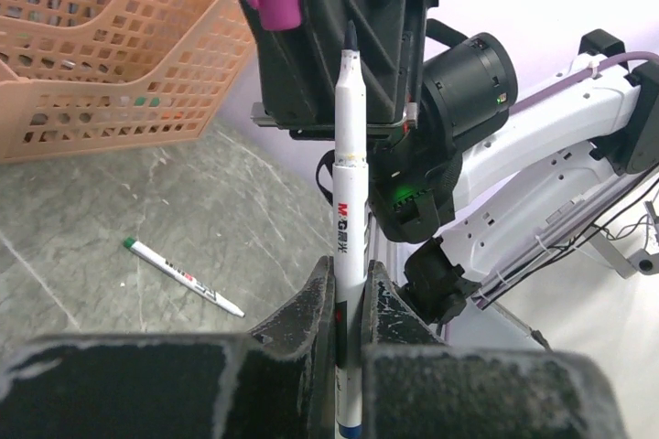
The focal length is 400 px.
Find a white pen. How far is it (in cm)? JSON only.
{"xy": [133, 244], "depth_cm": 36.3}
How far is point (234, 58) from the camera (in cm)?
48.8
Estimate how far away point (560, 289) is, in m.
1.102
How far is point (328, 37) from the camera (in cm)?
12.1
